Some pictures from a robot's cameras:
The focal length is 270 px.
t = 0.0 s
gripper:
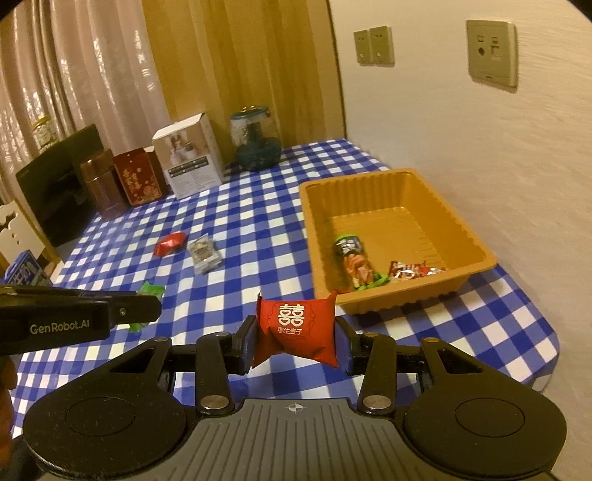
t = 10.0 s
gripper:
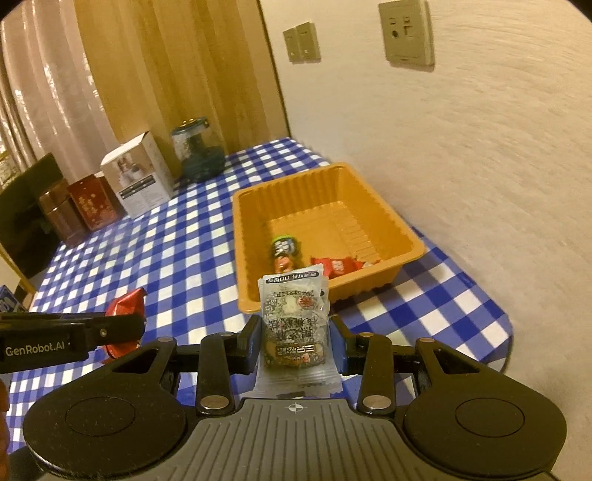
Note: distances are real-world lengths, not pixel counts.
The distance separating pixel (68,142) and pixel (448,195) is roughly one hundred eighty-five centimetres.
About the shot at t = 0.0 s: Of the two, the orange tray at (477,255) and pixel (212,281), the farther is pixel (212,281).
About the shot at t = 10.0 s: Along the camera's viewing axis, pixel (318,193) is forty-nine centimetres out.
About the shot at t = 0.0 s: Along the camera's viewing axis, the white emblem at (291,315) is thirteen centimetres out.
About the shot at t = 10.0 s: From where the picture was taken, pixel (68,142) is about one hundred thirteen centimetres away.
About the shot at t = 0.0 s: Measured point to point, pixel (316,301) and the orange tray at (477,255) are twenty-five centimetres apart.
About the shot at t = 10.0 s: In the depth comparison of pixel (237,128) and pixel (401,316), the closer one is pixel (401,316).
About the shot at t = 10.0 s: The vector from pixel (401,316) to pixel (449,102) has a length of twenty-five centimetres.
